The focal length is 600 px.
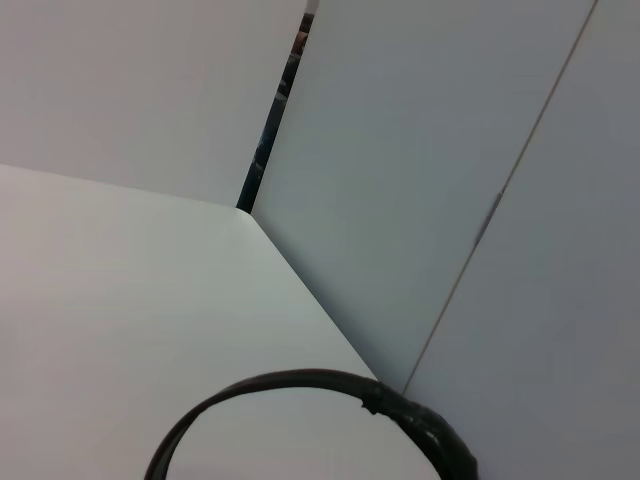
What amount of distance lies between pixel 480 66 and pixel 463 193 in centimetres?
10.9

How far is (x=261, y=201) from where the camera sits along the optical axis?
833 millimetres

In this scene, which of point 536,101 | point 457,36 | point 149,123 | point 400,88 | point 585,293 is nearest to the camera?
point 585,293

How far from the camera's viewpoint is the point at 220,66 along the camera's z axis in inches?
28.53

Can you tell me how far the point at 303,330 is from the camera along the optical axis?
59.4cm

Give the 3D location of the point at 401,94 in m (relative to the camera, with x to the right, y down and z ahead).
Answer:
(0.075, -0.146, 0.603)

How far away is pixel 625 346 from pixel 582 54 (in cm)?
20.7

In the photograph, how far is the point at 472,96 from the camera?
523mm

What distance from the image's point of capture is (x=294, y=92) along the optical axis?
0.783 m

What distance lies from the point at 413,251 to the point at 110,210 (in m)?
0.341

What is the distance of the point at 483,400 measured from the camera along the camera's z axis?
481 millimetres

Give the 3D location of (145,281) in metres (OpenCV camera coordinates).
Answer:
(-0.168, 0.037, 0.564)

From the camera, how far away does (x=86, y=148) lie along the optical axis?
0.708 m

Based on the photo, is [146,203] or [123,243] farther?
[146,203]

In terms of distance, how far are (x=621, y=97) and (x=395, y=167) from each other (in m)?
0.231

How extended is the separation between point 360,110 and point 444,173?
15.8 cm

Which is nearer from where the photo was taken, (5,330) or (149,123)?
(5,330)

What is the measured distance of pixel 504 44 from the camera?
49.9 cm

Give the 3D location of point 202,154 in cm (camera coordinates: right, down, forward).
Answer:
(-15.8, -11.1, 77.4)

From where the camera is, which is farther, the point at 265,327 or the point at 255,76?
the point at 255,76

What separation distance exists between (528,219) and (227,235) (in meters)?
0.390

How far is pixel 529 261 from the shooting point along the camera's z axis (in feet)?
1.500

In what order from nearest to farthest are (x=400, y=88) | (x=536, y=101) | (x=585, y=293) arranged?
(x=585, y=293) → (x=536, y=101) → (x=400, y=88)
